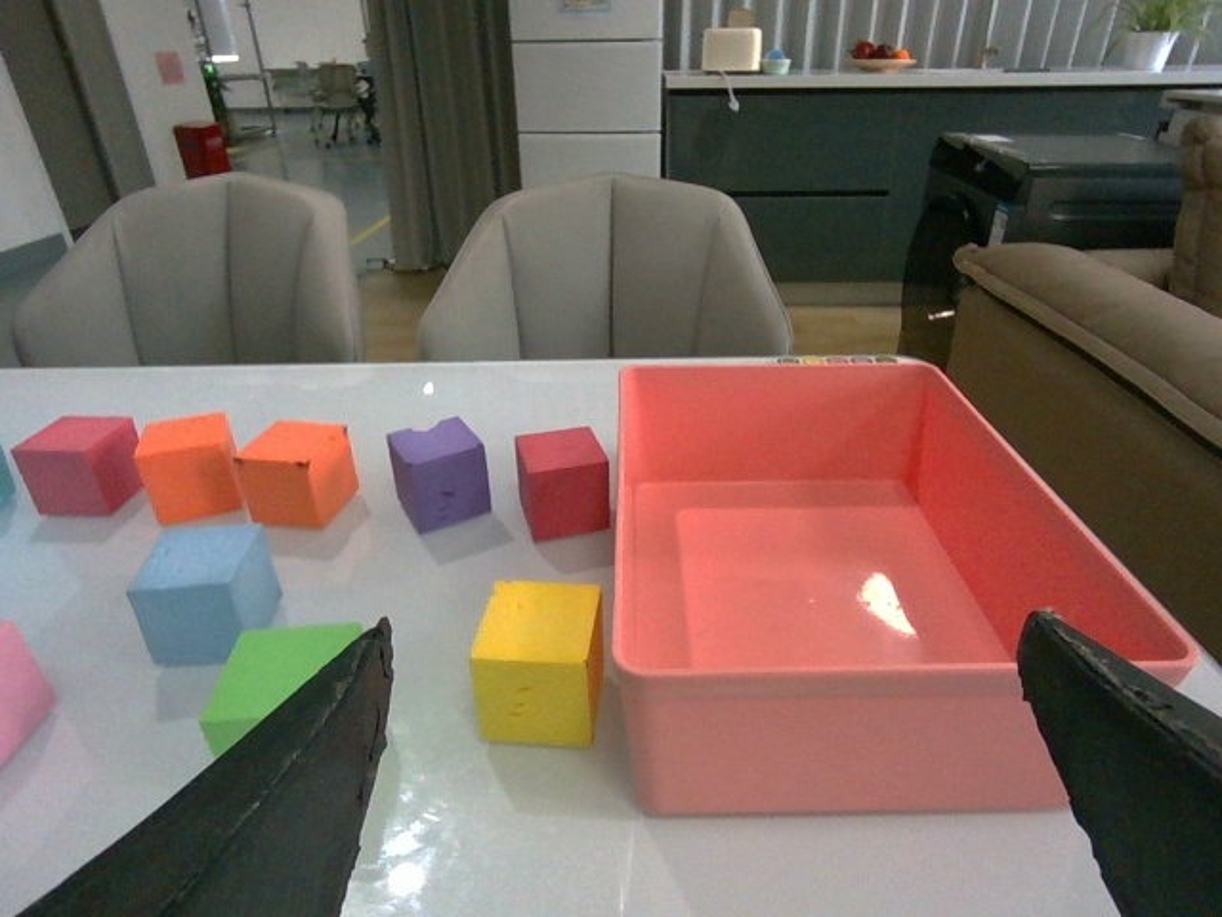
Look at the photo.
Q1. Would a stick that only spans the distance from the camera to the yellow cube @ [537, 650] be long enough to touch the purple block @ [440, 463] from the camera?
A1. no

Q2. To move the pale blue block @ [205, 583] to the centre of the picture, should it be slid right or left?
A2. right

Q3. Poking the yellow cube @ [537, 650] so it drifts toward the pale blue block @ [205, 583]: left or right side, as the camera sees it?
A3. right

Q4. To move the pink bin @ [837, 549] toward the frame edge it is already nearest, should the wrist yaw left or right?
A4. left

